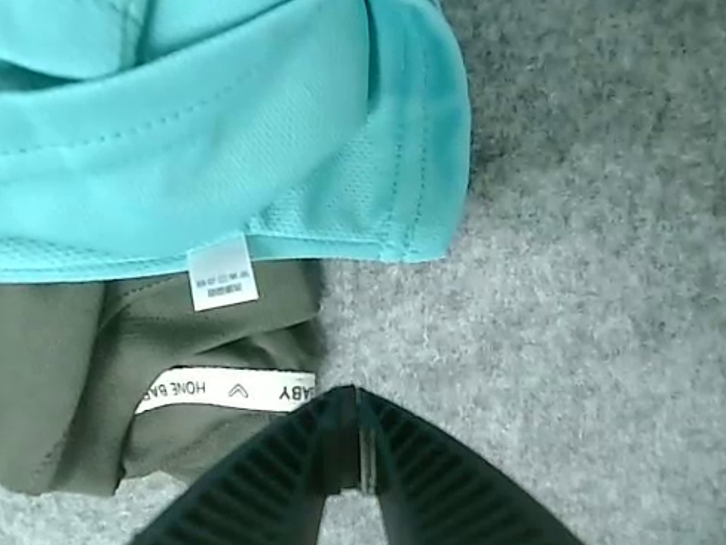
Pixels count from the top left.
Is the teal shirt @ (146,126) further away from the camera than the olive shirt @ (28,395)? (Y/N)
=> N
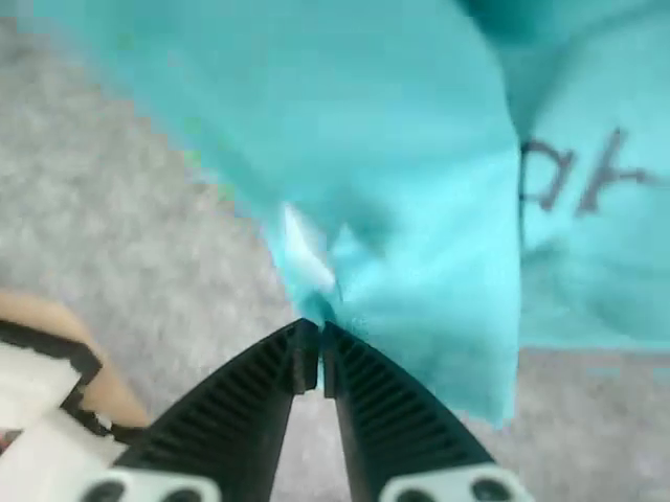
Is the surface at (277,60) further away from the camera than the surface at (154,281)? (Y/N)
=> N
